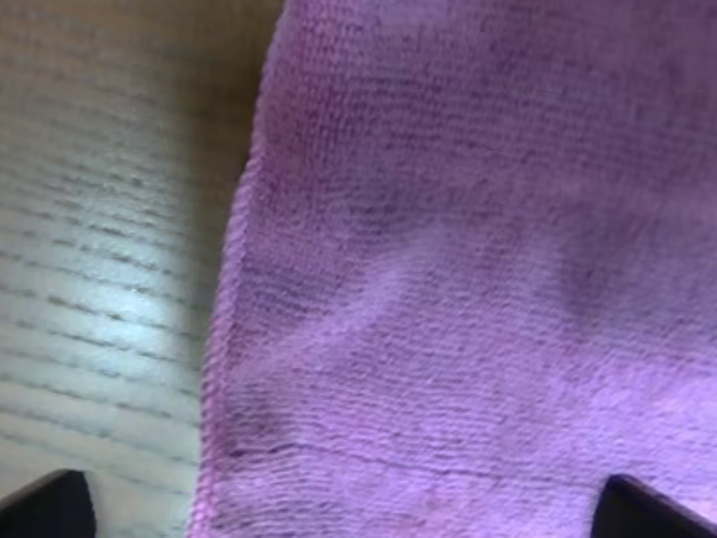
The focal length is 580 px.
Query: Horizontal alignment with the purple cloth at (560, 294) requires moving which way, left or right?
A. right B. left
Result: A
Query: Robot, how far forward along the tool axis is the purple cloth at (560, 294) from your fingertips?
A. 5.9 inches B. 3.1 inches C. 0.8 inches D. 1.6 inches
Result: D
